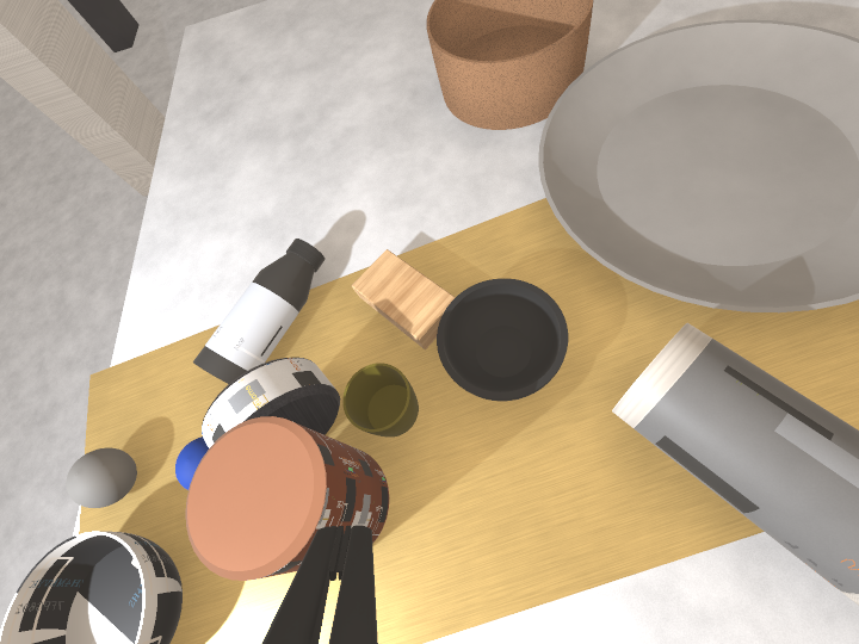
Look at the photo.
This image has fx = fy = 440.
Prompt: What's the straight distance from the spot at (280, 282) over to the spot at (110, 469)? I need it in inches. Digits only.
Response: 7.1

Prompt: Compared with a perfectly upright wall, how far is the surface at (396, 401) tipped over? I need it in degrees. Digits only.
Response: 90

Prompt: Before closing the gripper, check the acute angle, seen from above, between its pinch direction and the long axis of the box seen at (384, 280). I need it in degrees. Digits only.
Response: 44

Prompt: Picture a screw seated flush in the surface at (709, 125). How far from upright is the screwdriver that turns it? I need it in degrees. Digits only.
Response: 0

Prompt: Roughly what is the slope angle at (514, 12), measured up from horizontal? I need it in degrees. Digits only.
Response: 88

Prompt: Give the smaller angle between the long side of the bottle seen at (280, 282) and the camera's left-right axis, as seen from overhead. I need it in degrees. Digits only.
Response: 60

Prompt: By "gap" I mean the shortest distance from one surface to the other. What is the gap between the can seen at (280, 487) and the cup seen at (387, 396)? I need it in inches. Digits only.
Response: 0.5

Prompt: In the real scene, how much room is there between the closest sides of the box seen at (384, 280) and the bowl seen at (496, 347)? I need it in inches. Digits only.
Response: 0.2

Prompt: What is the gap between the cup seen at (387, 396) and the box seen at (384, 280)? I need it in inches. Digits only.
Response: 1.1

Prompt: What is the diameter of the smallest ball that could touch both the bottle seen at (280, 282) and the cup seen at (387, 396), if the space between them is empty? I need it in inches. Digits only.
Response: 3.4

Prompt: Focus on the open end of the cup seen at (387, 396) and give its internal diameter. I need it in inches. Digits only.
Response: 1.7

